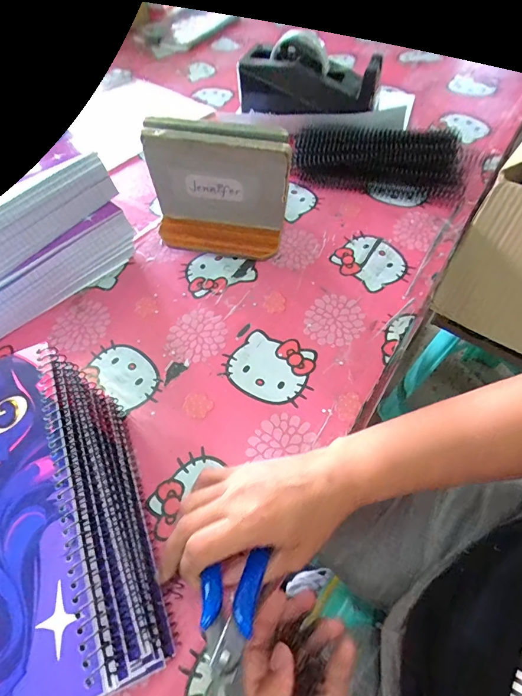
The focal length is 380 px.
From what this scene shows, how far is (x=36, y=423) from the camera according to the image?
0.23 metres

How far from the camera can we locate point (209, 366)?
38.3cm

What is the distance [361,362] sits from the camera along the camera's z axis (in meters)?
0.37

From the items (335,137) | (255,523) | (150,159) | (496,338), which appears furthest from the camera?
(335,137)

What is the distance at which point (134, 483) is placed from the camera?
0.31 meters

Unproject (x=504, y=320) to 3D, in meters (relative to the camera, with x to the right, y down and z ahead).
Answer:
(0.287, -0.032, 0.453)

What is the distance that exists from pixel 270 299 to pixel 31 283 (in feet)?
0.84

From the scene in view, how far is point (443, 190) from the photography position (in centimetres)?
48.2

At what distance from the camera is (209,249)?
18.17 inches

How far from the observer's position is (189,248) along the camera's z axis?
0.46 m

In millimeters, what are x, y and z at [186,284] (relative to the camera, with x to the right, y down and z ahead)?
(-87, -74, 445)

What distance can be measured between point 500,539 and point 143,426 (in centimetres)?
33.2

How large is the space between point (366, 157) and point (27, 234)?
1.371 feet

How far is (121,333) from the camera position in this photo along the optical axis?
16.17 inches

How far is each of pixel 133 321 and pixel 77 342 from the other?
0.200 ft

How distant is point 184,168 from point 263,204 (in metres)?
0.09

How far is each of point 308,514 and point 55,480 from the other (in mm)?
152

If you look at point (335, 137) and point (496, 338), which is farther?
point (335, 137)

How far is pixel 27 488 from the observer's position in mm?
209

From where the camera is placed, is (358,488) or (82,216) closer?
(358,488)

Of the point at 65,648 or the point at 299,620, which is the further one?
the point at 299,620

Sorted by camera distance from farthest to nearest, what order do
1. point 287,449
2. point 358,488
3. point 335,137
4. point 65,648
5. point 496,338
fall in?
point 335,137
point 496,338
point 287,449
point 358,488
point 65,648

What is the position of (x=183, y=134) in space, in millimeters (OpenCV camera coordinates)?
(-76, -209, 376)
